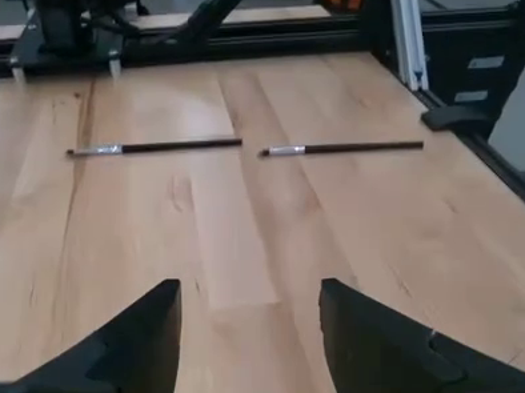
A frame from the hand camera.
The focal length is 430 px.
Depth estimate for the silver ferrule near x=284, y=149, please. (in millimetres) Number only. 370
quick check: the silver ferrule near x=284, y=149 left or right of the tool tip right
